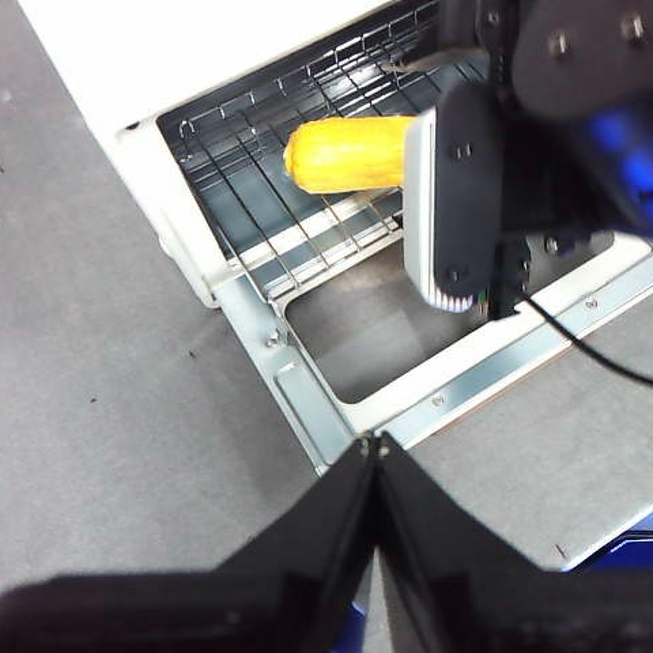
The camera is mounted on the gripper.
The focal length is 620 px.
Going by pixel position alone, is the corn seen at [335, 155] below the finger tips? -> No.
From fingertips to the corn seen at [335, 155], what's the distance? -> Right now, the corn seen at [335, 155] is 0.275 m from the gripper tips.
